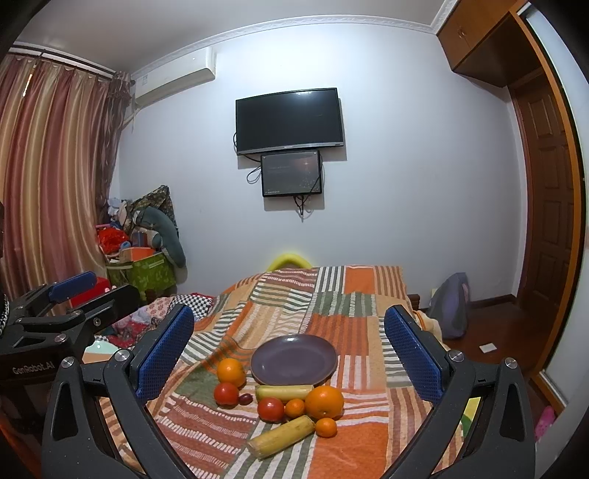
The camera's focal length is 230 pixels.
Locate the empty purple plate with one point. (x=293, y=358)
